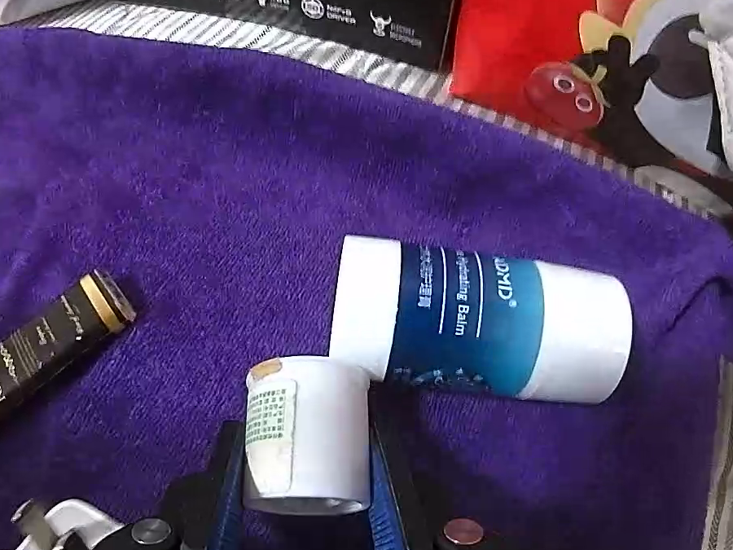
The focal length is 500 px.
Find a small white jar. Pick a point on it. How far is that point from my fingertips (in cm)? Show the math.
Where the fingertips would meet: pixel (311, 446), depth: about 12.9 cm
Small white jar: pixel (308, 431), depth: about 10.0 cm
Ahead = object depth - fingertip depth = 10.0 - 12.9 = -2.9 cm
Right of the fingertips: about -0.1 cm
Down from the fingertips: about -1.1 cm
Total distance = sqrt(ahead^2 + right^2 + down^2) = sqrt((-2.9)^2 + (-0.1)^2 + (-1.1)^2) = 3.1 cm
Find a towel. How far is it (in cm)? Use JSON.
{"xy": [217, 162], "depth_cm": 17.3}
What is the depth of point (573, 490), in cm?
11.8
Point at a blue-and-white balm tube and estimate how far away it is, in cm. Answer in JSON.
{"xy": [477, 325], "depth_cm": 10.7}
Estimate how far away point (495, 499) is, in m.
0.119
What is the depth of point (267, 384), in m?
0.108
